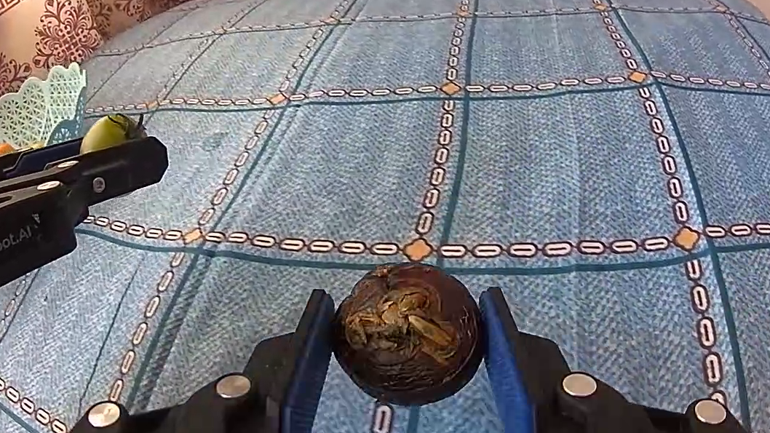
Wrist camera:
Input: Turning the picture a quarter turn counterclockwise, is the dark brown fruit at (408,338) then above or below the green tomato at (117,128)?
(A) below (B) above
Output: (B) above
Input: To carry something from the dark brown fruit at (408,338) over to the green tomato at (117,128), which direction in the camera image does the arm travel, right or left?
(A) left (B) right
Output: (A) left
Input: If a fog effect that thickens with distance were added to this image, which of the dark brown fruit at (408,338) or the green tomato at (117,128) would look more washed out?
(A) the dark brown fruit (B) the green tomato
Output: (B) the green tomato
